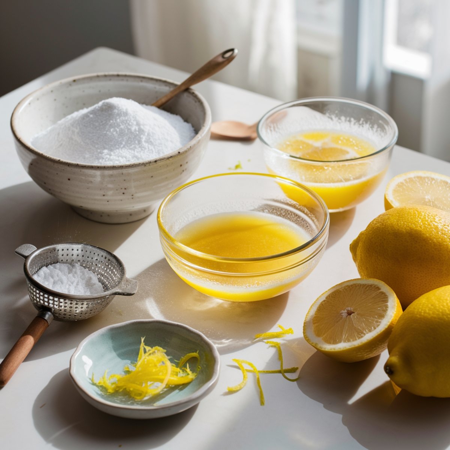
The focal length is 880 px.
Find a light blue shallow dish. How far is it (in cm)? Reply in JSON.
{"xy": [126, 350], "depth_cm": 56.1}
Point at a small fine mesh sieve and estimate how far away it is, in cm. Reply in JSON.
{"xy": [84, 259], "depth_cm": 62.3}
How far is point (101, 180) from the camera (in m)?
0.628
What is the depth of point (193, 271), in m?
0.593
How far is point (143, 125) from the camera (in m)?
0.672
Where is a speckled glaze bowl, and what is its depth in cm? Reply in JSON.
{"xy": [108, 180], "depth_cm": 62.9}
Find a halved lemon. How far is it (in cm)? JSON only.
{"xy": [353, 319], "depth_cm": 54.9}
